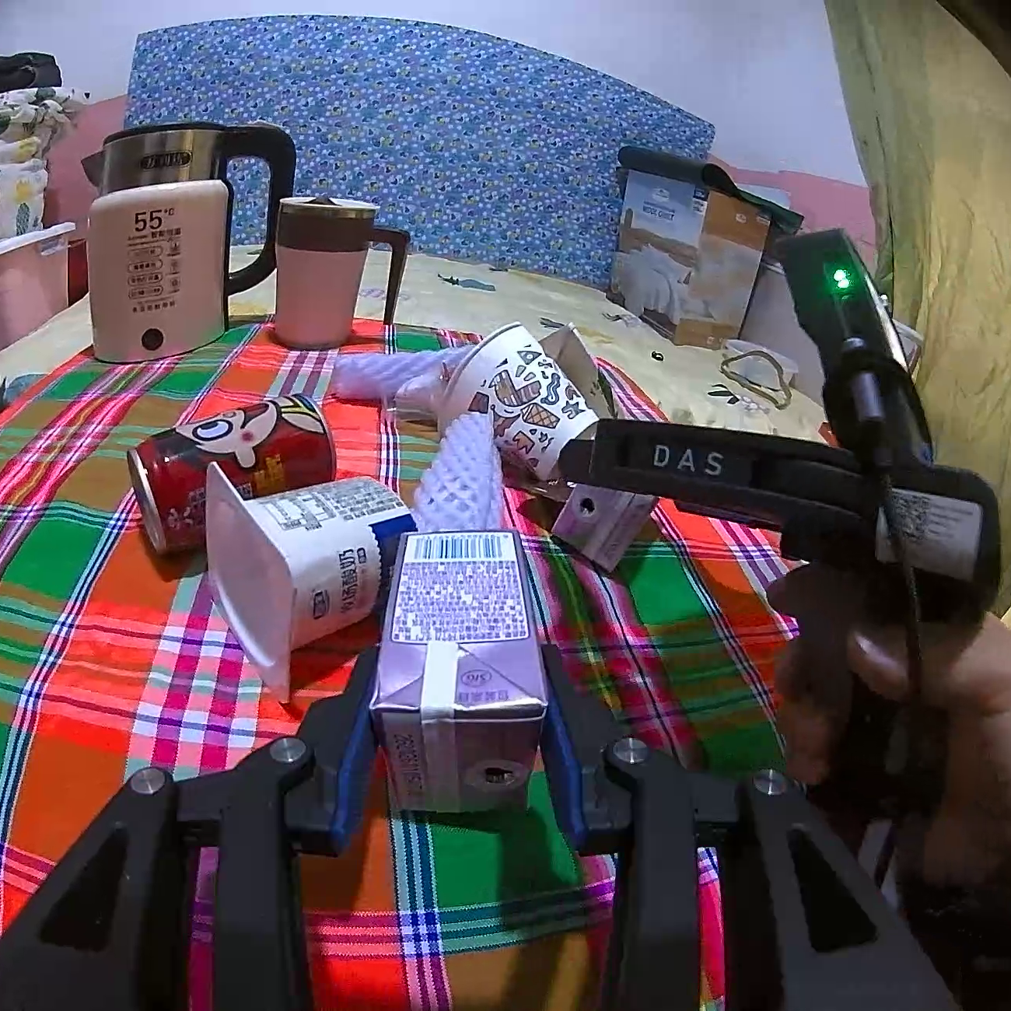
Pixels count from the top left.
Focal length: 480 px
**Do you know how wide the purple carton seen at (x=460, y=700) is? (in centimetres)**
approx. 3.5 cm

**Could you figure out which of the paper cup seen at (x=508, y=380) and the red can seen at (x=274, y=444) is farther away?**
the paper cup

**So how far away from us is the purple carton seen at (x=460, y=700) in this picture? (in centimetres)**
approx. 9.1 cm

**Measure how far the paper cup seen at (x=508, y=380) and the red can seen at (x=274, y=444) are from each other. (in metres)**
approx. 0.130 m

